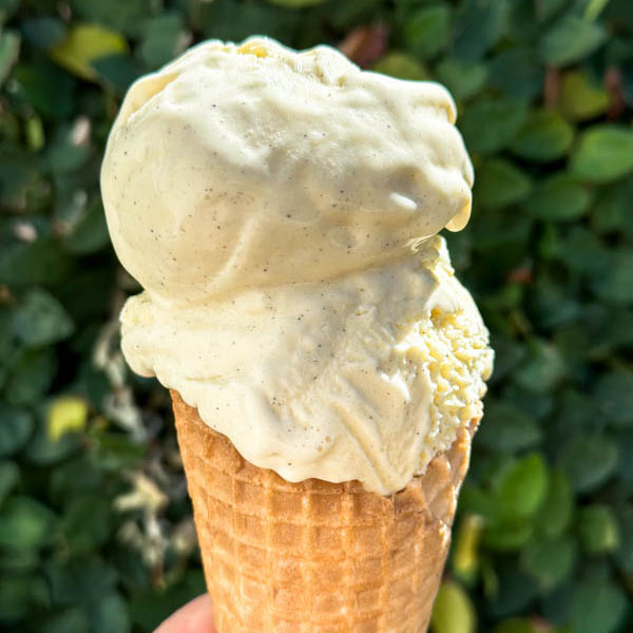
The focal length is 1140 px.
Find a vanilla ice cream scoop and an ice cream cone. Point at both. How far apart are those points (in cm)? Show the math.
Vanilla ice cream scoop: at (298, 256), depth ≈ 22.3 cm
Ice cream cone: at (317, 540), depth ≈ 23.7 cm
Gap in the image plane ≈ 5.8 cm
Depth gap = 23.7 - 22.3 = 1.4 cm
Total distance = √(gap in the image plane² + depth gap²) = √(5.8² + 1.4²) = 6.0 cm
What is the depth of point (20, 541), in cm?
34.8
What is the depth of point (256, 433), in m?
0.223
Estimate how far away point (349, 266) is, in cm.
22.7
